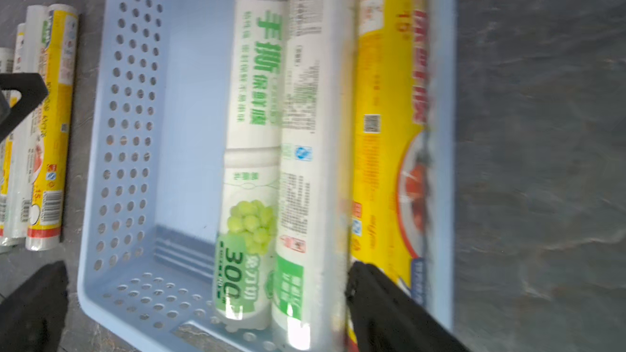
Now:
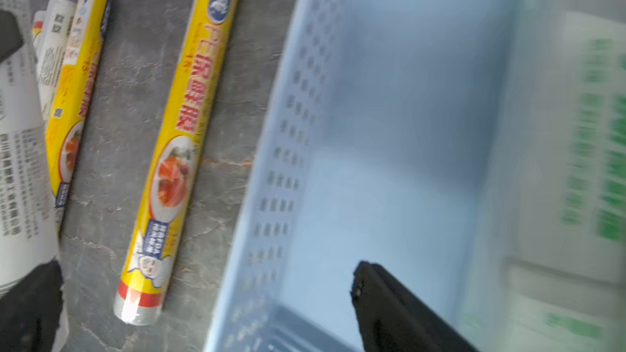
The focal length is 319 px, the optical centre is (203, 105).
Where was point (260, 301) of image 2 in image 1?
[131, 222]
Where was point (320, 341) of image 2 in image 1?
[178, 239]
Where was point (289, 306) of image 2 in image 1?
[164, 224]
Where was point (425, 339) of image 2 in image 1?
on the gripper
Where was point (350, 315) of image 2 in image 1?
[191, 216]
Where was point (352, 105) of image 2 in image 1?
[179, 79]
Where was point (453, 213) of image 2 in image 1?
hidden
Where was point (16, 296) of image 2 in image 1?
on the gripper
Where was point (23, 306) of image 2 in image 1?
on the gripper
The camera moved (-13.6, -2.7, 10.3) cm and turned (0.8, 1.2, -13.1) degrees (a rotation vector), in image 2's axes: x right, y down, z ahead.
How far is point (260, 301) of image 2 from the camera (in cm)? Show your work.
In image 1: (131, 222)
Lens distortion: small, but non-square pixels can throw off triangulation
Estimated depth ≈ 20.5 cm
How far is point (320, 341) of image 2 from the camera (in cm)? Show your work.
In image 1: (178, 239)
Lens distortion: small, but non-square pixels can throw off triangulation
Estimated depth ≈ 21.0 cm
